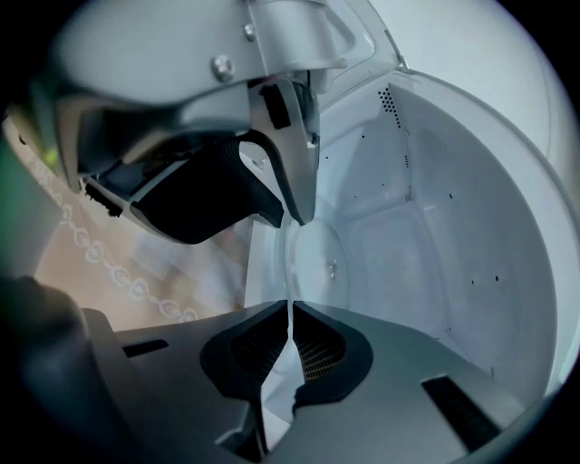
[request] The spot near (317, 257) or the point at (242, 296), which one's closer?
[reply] Pretty sure it's the point at (242, 296).
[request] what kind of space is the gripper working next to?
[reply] It's at a white, box-like enclosure with an open interior.
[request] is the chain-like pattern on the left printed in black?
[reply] No, the chain-like pattern on the left is whitish.
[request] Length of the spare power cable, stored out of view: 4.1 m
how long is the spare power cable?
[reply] 4.1 m
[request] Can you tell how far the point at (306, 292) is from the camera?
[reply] Depth: 6.5 inches.
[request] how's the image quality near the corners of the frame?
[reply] The corners fall off to black, as with a fisheye lens.
